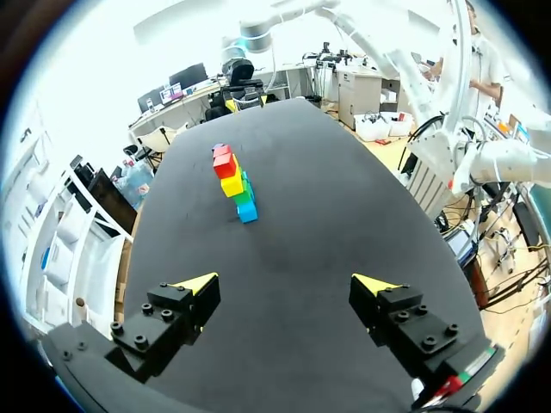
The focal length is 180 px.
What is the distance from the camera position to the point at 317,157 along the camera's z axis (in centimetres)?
45.3

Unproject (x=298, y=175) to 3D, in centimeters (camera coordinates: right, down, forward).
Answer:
(3.3, -8.3, 41.6)

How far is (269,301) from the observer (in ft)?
0.81

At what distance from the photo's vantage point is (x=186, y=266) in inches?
11.82

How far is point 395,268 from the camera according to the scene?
24.6cm

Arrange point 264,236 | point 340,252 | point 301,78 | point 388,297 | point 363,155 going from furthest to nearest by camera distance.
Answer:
point 301,78 → point 363,155 → point 264,236 → point 340,252 → point 388,297

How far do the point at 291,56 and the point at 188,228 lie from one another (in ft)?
9.80

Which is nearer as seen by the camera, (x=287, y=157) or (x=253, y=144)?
(x=287, y=157)

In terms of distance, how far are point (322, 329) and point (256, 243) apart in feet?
0.59

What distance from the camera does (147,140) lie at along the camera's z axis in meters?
1.49

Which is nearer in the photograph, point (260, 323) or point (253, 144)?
point (260, 323)

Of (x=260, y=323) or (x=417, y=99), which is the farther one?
(x=417, y=99)

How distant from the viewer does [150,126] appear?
2.18 m

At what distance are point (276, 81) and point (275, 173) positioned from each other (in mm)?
2805

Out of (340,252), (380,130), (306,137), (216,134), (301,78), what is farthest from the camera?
(301,78)

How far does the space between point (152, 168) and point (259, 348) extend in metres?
2.43

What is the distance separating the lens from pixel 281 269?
0.916 feet

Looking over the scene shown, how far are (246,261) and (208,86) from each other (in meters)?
2.74

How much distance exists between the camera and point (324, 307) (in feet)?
0.76

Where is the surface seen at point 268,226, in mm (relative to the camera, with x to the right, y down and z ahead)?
(-29, 30, 335)

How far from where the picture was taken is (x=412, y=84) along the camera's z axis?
1.423 ft

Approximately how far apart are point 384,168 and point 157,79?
11.840ft

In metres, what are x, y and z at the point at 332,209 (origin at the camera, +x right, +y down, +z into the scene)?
(0.094, -0.002, 0.341)
